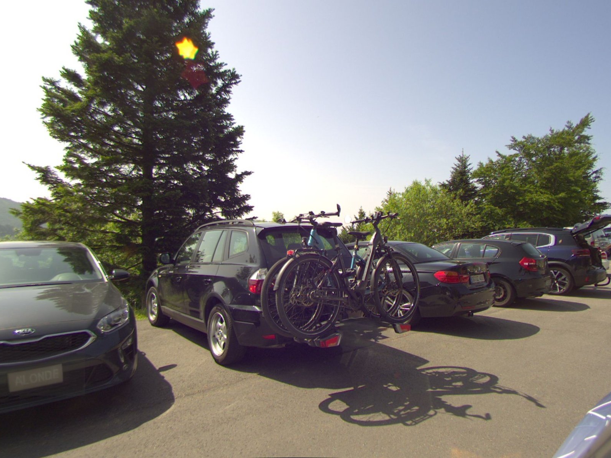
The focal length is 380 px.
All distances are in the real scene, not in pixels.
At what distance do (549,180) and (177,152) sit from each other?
27.8 metres

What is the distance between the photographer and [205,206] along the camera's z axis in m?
11.6

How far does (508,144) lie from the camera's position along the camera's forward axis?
29505 mm

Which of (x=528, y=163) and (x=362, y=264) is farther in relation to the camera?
(x=528, y=163)

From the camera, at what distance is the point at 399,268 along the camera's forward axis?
4.38 meters

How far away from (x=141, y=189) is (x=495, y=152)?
91.8ft

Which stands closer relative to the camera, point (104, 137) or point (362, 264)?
point (362, 264)

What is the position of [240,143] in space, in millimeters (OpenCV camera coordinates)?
(-2336, -2932, 13428)

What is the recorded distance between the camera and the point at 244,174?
1224cm

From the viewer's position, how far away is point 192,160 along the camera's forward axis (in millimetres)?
11889

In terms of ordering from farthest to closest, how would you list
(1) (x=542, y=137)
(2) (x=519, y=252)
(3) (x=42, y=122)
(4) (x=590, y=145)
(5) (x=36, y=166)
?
(4) (x=590, y=145)
(1) (x=542, y=137)
(3) (x=42, y=122)
(5) (x=36, y=166)
(2) (x=519, y=252)

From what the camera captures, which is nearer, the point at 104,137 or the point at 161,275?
the point at 161,275

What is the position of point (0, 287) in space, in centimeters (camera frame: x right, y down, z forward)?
(-285, 53, 347)

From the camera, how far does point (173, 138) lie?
10825 millimetres

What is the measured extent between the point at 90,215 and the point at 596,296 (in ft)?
43.4

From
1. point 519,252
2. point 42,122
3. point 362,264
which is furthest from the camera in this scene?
point 42,122

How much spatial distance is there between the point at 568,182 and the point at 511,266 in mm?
27088

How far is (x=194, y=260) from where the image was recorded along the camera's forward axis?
18.6ft

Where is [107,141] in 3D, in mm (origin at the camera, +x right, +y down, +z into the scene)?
(-5837, -2484, 11009)

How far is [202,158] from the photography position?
43.5 feet

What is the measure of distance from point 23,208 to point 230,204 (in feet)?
18.1

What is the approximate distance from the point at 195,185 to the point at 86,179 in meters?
2.63

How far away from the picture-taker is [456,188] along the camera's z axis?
30.8 meters
